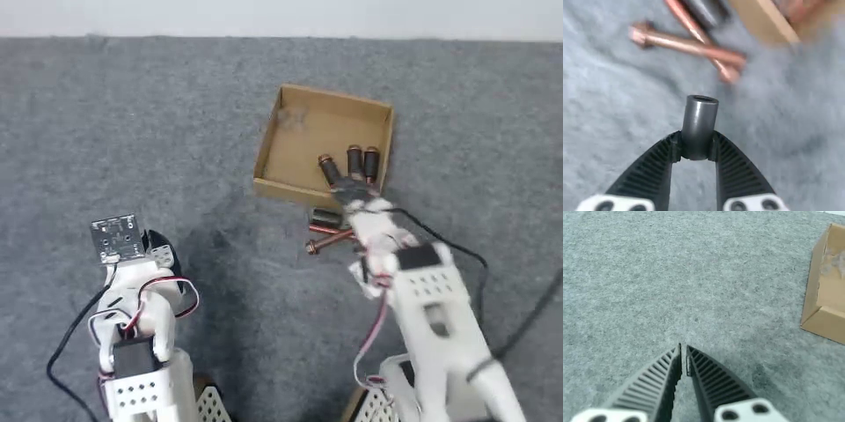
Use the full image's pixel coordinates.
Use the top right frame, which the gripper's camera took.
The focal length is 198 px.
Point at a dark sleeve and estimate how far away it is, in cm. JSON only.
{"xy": [700, 121], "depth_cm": 11.4}
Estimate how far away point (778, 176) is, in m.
0.170
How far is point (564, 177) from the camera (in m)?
0.151
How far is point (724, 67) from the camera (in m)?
0.136
